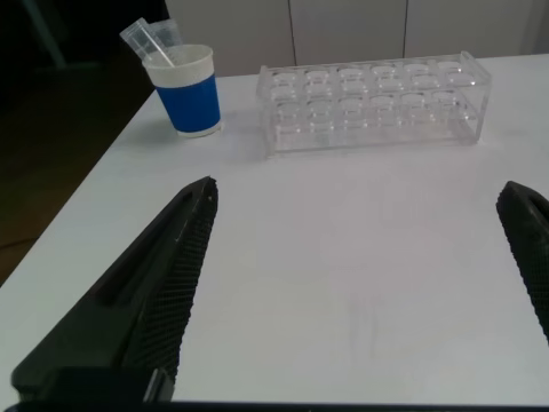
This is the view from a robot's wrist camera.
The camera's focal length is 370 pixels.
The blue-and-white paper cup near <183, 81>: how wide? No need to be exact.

Around 0.06 m across.

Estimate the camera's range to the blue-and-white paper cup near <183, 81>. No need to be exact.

I'd say 0.40 m.

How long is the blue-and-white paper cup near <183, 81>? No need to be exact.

0.11 m or so.

